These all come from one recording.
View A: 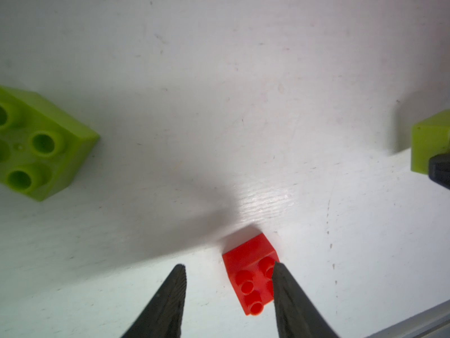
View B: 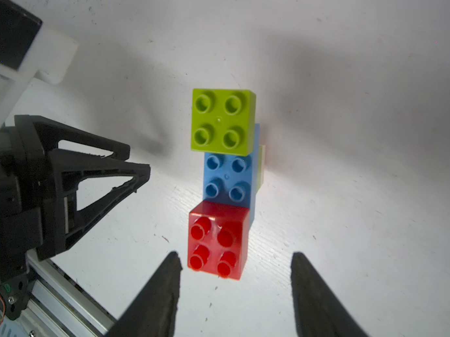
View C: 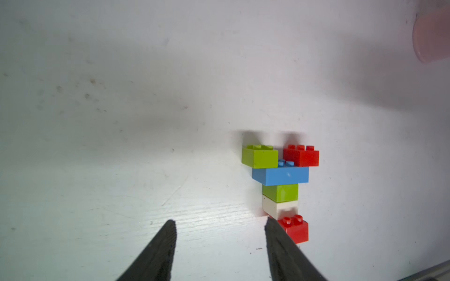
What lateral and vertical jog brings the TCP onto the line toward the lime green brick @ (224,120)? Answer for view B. 0.3 centimeters left / 4.8 centimeters up
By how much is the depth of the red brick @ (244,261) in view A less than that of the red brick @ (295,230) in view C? 6.7 centimeters
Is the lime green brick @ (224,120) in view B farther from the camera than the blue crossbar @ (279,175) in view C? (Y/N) N
